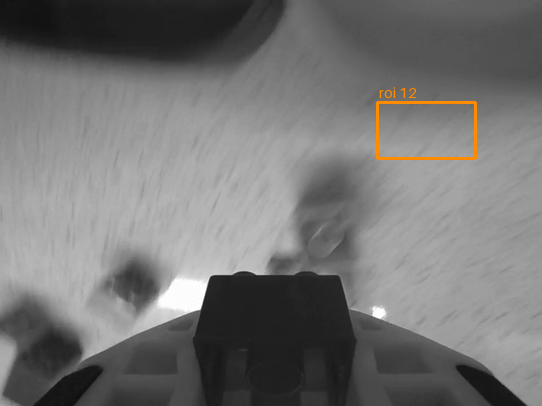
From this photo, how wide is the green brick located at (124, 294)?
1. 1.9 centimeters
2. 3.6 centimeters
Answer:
2
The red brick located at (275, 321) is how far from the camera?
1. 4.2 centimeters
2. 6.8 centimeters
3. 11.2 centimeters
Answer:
2
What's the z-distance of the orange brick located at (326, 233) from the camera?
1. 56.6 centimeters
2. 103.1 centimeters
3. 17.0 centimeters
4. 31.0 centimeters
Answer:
3
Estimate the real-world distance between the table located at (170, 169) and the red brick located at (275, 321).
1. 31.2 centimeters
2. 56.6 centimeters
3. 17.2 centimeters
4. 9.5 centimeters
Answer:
3
